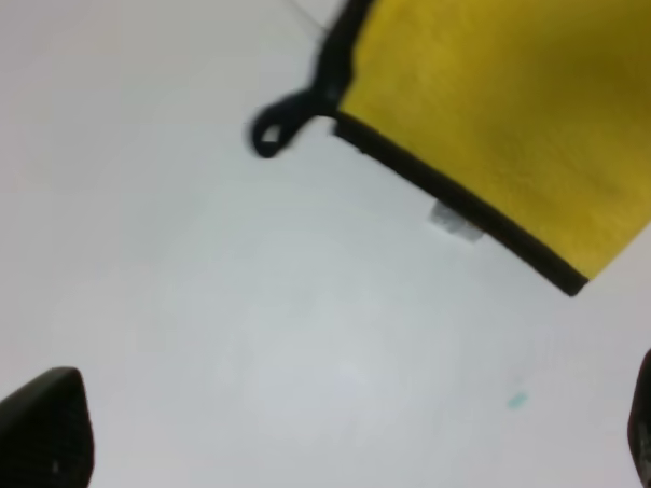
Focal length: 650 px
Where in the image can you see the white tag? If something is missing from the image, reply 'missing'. column 454, row 221
